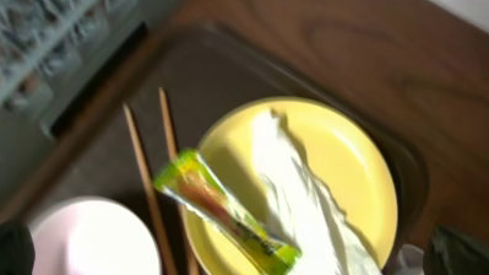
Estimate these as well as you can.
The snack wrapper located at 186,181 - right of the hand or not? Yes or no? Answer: no
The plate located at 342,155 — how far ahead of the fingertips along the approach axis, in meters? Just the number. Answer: 0.252
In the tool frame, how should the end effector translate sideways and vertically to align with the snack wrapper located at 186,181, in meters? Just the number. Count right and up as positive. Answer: -0.033, -0.129
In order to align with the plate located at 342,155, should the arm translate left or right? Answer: right
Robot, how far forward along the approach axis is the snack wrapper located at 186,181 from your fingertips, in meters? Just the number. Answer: 0.218
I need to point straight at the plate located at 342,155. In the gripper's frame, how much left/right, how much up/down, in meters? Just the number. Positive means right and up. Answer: 0.111, -0.123
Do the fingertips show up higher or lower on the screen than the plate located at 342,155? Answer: lower
